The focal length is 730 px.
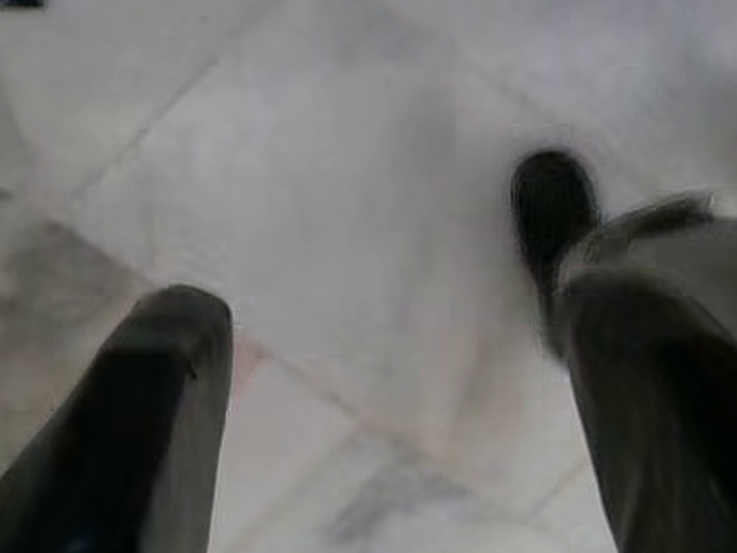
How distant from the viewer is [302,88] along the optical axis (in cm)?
63.0

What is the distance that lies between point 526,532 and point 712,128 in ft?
1.337

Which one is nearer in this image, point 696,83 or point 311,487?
point 696,83

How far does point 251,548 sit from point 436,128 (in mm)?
456

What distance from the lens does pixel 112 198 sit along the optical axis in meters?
0.663

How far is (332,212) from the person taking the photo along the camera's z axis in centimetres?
65.2

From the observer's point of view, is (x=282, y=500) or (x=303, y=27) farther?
(x=282, y=500)

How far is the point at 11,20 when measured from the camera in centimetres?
63.2

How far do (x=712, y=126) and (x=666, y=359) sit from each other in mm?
614

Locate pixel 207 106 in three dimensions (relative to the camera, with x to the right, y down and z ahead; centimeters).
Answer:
(-14.2, -14.9, 63.8)

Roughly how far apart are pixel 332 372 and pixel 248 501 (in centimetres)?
16.6

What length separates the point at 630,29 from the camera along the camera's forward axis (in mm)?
604

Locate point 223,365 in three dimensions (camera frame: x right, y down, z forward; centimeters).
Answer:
(-1.9, 1.2, 9.7)

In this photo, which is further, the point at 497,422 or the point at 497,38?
the point at 497,422

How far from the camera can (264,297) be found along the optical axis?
0.676 m

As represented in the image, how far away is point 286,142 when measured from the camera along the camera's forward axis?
64.1 cm

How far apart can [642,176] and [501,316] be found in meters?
0.170

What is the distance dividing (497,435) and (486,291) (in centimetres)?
13.9

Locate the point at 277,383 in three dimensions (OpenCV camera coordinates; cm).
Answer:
(-8.7, 10.2, 69.5)

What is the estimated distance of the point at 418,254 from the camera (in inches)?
25.79

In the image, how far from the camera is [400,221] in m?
0.650
